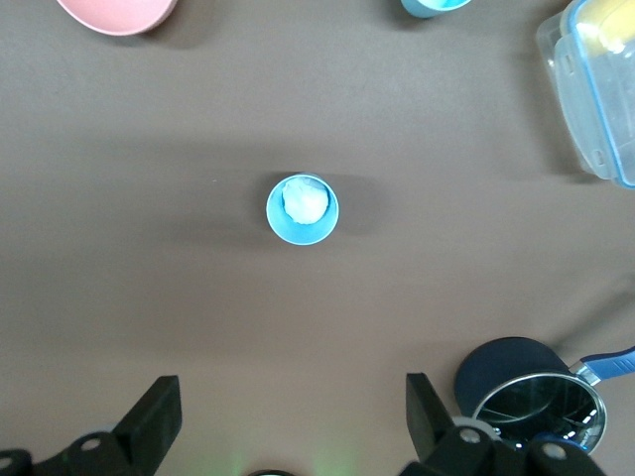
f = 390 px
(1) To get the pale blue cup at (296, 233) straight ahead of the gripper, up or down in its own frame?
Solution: Up.
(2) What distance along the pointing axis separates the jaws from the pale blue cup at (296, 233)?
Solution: Approx. 30.7 cm.
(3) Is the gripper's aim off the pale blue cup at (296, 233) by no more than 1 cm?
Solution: Nope.
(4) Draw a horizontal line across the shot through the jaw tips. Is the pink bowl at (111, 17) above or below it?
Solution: Above.
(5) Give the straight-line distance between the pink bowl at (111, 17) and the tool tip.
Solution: Approx. 43.3 cm.
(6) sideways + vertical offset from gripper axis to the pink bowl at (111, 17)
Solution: 20.7 cm left and 26.5 cm up.
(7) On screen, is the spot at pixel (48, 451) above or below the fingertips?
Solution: Below.
